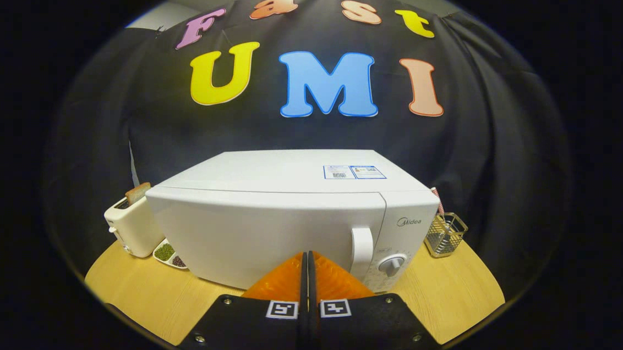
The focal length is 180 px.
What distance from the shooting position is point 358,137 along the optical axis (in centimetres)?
61.5

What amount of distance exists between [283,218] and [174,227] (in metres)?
0.174

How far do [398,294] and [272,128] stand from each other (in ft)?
2.191

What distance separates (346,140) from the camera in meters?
0.622

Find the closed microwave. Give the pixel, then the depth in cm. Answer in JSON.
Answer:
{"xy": [282, 220], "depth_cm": 17.0}

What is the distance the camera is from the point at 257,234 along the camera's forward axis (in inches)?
7.11

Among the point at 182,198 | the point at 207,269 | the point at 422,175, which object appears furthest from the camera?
the point at 422,175

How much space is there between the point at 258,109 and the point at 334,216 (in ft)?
1.877

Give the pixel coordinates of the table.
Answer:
[457,285]

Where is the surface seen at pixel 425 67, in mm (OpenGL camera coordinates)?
(457, 507, -483)

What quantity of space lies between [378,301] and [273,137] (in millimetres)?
630

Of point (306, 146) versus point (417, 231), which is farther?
point (306, 146)

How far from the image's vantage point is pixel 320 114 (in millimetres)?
597

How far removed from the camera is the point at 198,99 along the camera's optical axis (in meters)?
0.564

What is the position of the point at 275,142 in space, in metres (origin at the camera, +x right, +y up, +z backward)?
(-0.129, 0.137, -0.630)

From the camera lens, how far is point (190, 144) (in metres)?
0.616

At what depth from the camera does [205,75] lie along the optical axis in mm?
534

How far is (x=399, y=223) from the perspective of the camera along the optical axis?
0.172m
